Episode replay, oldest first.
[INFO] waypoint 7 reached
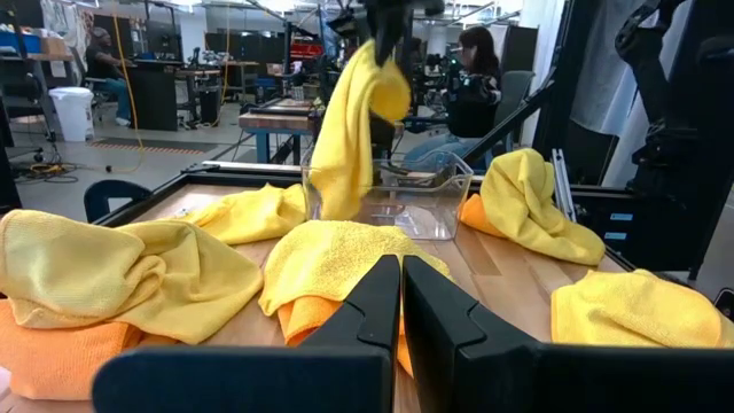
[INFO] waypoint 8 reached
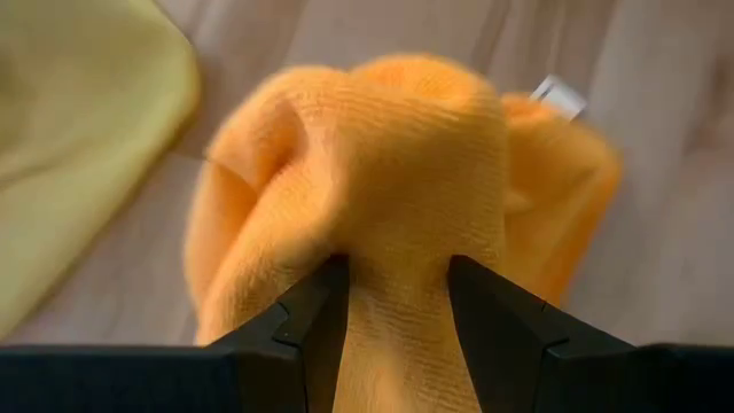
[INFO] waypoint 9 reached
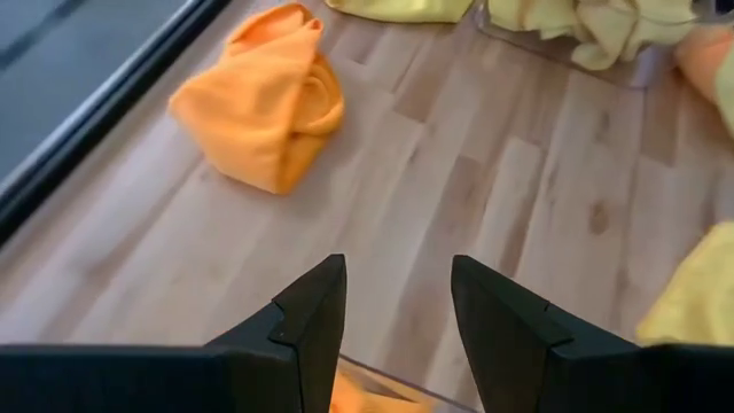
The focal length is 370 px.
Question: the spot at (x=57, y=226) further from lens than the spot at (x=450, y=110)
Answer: no

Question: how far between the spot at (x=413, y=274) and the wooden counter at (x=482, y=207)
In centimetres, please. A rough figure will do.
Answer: 10 centimeters

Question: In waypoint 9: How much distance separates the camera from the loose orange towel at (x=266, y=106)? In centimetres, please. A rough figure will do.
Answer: 34 centimeters

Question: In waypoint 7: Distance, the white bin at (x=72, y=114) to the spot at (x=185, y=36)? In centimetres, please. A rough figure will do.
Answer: 141 centimeters

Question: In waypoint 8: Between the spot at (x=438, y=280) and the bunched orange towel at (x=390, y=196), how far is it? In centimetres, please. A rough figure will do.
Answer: 3 centimeters

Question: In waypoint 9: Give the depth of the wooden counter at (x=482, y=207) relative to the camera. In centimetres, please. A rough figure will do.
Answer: 36 centimeters

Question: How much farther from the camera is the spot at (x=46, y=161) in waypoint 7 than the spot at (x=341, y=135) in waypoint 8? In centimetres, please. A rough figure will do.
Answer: 327 centimeters

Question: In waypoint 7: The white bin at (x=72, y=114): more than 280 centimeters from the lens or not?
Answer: yes

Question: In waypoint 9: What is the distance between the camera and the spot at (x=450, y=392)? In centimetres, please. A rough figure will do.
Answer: 29 centimeters

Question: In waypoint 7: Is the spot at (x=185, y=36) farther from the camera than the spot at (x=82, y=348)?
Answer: yes

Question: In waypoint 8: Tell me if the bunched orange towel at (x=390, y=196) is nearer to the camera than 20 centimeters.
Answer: yes

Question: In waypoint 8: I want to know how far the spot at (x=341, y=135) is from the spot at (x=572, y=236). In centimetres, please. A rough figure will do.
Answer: 10 centimeters

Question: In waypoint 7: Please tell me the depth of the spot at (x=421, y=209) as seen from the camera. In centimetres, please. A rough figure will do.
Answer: 56 centimeters

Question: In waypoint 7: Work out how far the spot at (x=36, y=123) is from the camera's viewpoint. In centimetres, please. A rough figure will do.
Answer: 355 centimeters

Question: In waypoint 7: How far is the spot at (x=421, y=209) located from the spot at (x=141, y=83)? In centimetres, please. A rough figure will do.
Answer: 457 centimeters

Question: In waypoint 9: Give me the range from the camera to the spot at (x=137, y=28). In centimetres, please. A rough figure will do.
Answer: 155 centimeters

